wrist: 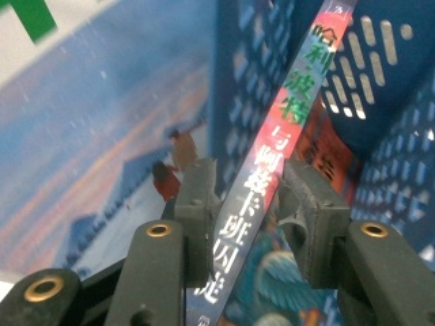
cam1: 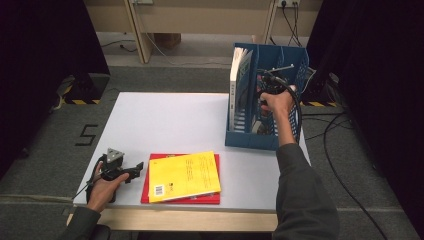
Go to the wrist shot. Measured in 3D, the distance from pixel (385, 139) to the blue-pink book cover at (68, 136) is 8 in.
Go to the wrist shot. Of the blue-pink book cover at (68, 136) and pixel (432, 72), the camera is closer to the blue-pink book cover at (68, 136).
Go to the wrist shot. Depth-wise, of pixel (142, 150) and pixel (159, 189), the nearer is pixel (142, 150).
